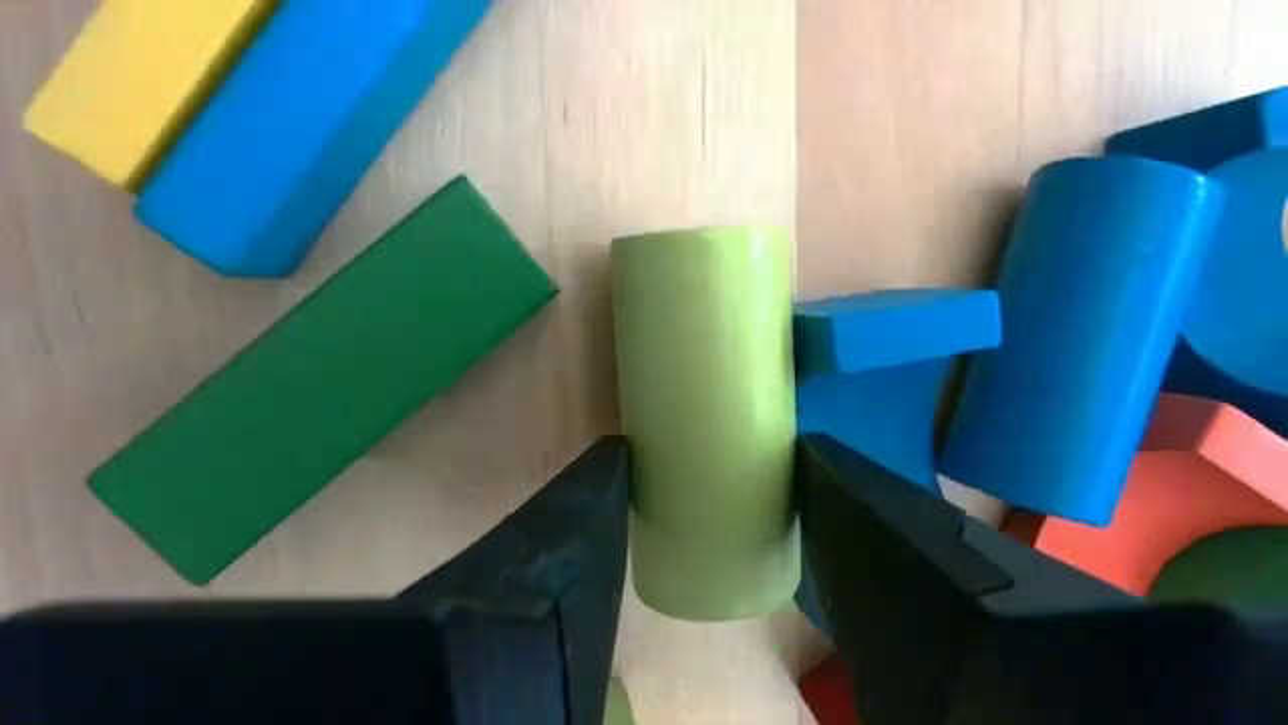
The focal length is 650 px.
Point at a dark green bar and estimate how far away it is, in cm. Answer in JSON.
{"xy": [323, 379], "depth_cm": 9.5}
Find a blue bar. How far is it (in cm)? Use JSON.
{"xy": [302, 123], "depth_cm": 8.4}
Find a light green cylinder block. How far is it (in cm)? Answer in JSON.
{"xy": [703, 411], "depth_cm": 9.4}
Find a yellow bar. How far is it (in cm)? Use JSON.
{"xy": [139, 75], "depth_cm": 7.9}
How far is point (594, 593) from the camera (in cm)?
7.6
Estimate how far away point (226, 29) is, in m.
0.080
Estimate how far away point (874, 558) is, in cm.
7.5
